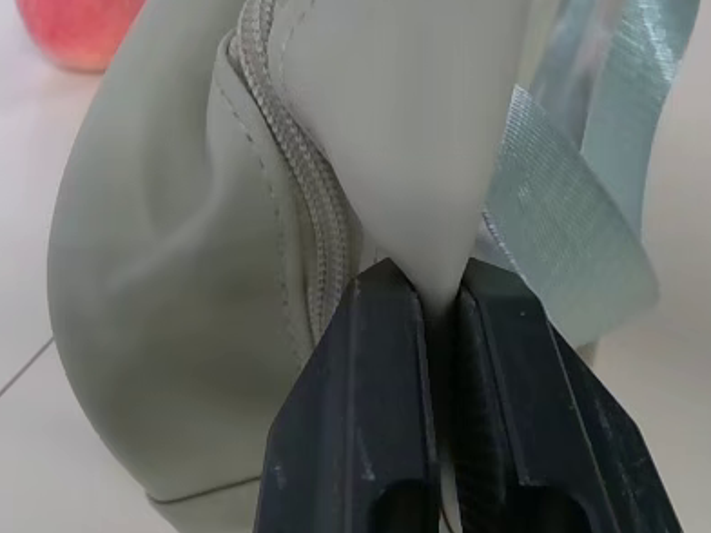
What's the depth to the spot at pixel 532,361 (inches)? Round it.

3

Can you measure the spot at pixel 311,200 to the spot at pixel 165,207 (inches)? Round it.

1

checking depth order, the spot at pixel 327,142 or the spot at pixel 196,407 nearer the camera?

spot at pixel 327,142

